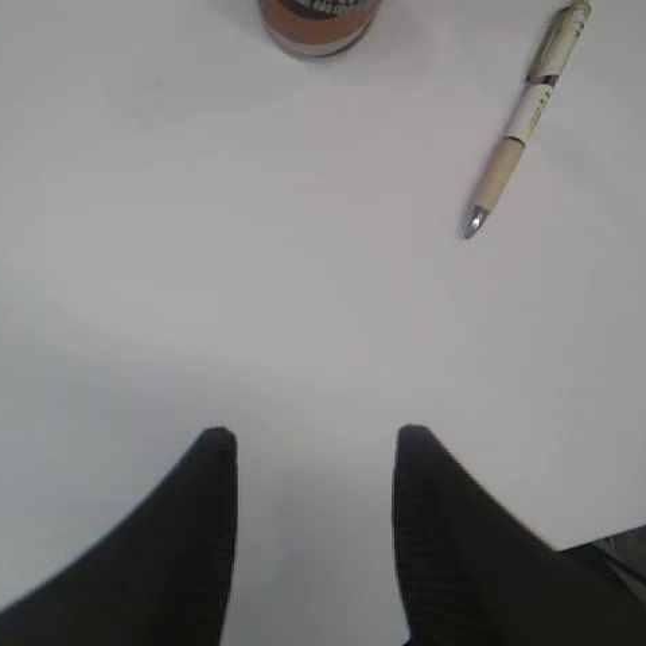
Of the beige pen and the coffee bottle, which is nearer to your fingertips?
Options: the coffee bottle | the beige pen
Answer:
the coffee bottle
